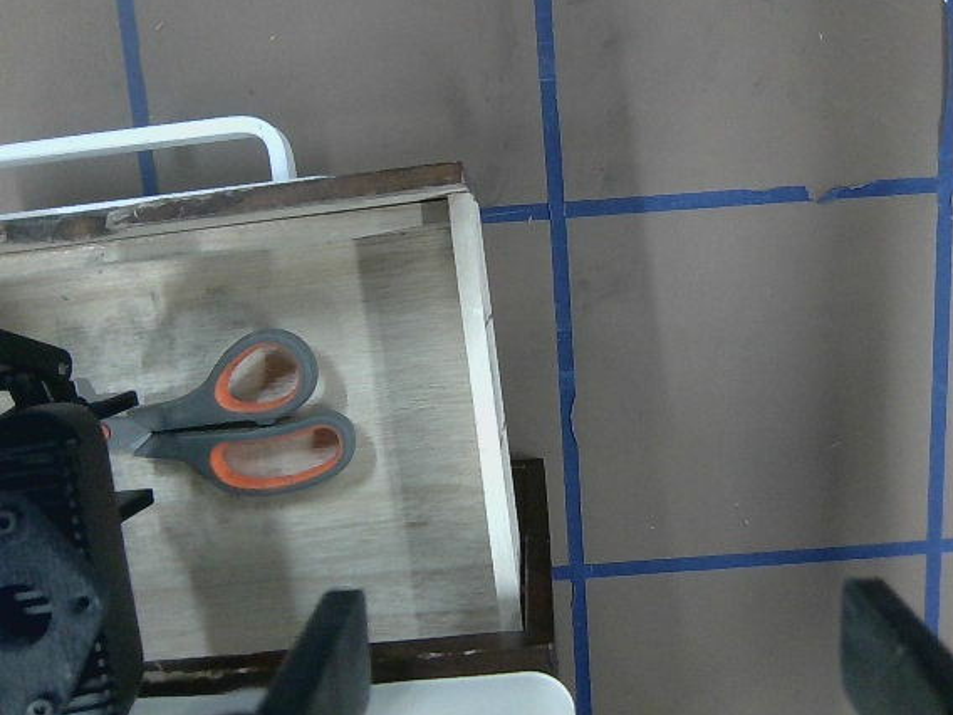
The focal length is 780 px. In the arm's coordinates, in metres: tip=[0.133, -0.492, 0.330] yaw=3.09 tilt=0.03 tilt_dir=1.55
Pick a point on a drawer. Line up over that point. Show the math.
Drawer: at (479, 383)
Going straight down, the gripper lands at: (560, 342)
Error right in the image ≈ -0.039 m
Error up in the image ≈ 0.009 m, after correcting for the viewing angle (in raw pixels, the point is below the landing spot)
Image right, in the arm's axes = (cos(yaw), sin(yaw)) = (cos(3.09), sin(3.09)) = (-0.999, 0.052)
Image up, in the arm's axes = (-sin(yaw), cos(yaw)) = (-0.052, -0.999)
Move = error right * image right + error up * image up = -0.039 * (-0.999, 0.052) + 0.009 * (-0.052, -0.999) = (0.038, -0.011) m
New position = tip + move = (0.133, -0.492) + (0.038, -0.011) = (0.171, -0.503) m
Distance to move = sqrt(0.038^2 + (-0.011)^2) = 0.040 m
Lined up before moving (within 0.02 m)? 0.040 >= 0.02, so no
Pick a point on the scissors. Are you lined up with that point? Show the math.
Scissors: at (252, 415)
Going straight down, the gripper lands at: (560, 342)
Error right in the image ≈ -0.149 m
Error up in the image ≈ -0.014 m
Image right, in the arm's axes = (cos(yaw), sin(yaw)) = (cos(3.09), sin(3.09)) = (-0.999, 0.052)
Image up, in the arm's axes = (-sin(yaw), cos(yaw)) = (-0.052, -0.999)
Move = error right * image right + error up * image up = -0.149 * (-0.999, 0.052) + (-0.014) * (-0.052, -0.999) = (0.150, 0.006) m
New position = tip + move = (0.133, -0.492) + (0.150, 0.006) = (0.283, -0.486) m
Distance to move = sqrt(0.150^2 + 0.006^2) = 0.150 m
Lined up (within 0.02 m)? 0.150 >= 0.02, so no
